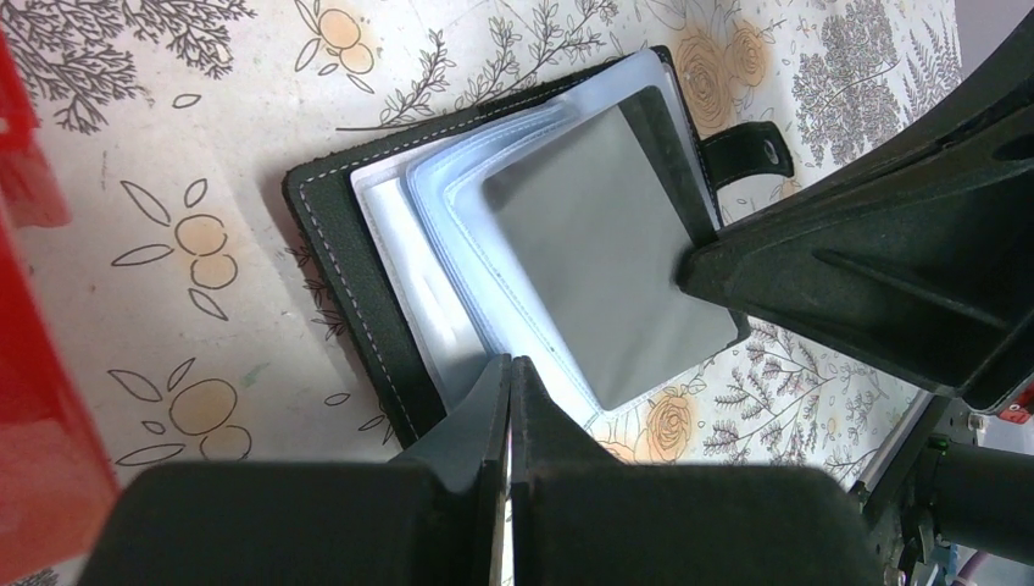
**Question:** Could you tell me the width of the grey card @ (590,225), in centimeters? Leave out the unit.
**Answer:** 4.6

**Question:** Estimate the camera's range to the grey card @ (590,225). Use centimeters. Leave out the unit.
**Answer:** 14.4

